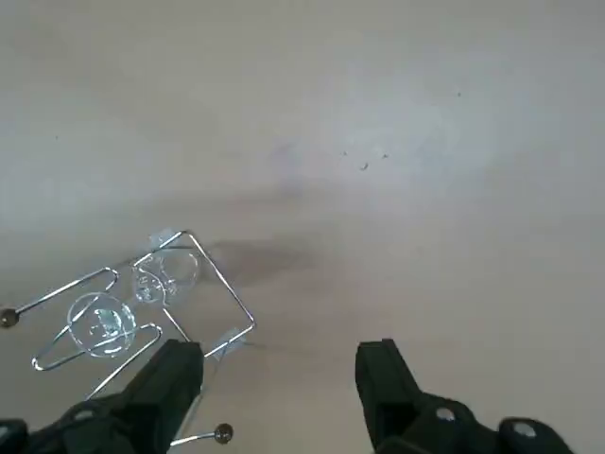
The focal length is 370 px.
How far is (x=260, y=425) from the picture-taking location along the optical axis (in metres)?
0.649

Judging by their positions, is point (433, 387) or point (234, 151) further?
point (433, 387)

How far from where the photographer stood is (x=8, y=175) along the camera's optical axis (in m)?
0.587

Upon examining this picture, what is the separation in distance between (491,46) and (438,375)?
52.6 cm

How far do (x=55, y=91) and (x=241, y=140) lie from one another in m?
0.299

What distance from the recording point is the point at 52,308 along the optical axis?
62.3 cm

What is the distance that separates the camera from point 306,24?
53.4 centimetres

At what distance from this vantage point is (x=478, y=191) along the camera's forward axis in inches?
22.28

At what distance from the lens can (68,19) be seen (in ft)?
1.785

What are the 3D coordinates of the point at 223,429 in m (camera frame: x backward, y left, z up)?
(-0.649, 0.146, -0.355)

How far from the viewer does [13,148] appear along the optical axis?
57.9 cm

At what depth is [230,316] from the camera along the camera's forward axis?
61.6cm

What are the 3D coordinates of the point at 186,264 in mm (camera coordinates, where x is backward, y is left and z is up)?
(-603, 196, -55)

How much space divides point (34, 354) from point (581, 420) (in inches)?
37.84

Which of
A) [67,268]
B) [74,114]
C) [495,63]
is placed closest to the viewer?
[495,63]

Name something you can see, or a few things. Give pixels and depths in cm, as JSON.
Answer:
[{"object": "holder", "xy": [220, 280], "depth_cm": 60.6}]

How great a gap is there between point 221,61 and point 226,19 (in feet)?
0.194

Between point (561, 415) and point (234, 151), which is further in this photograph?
point (561, 415)
